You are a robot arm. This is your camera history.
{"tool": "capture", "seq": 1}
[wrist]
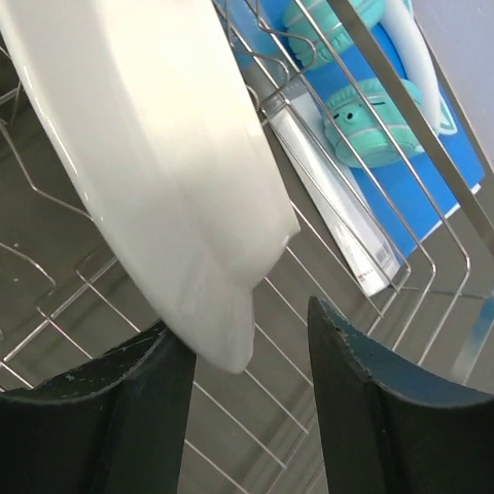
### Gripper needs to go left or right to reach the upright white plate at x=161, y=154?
Going by the photo, left.

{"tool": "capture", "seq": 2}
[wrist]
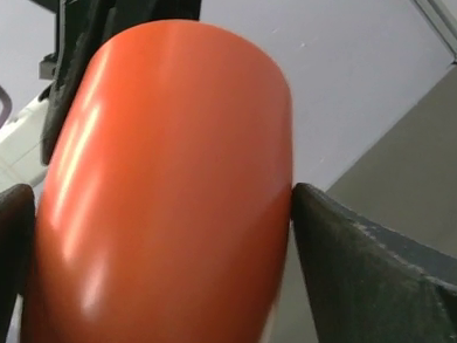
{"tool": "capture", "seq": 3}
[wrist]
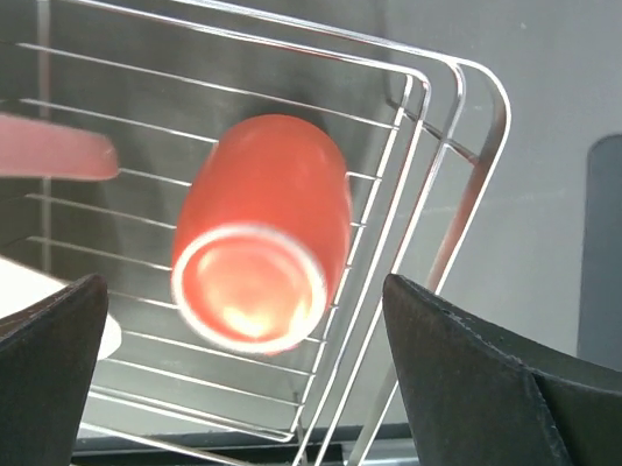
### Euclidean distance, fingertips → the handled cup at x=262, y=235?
Close to 0.7 in.

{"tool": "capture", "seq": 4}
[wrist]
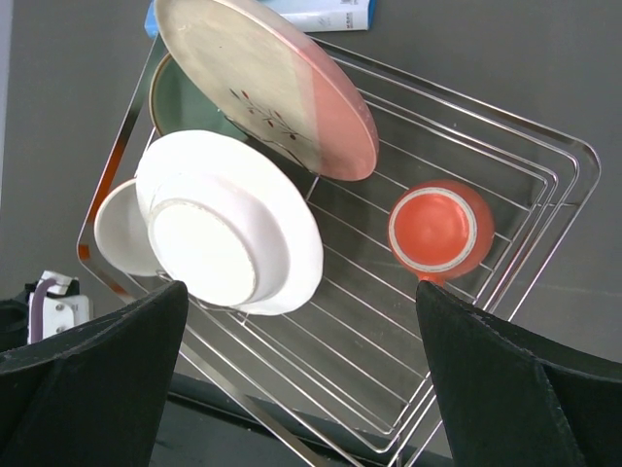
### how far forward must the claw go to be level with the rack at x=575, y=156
That'd be 7.3 in.

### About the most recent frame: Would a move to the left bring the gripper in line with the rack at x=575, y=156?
no

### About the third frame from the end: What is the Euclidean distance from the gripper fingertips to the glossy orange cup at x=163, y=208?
About 1.6 in.

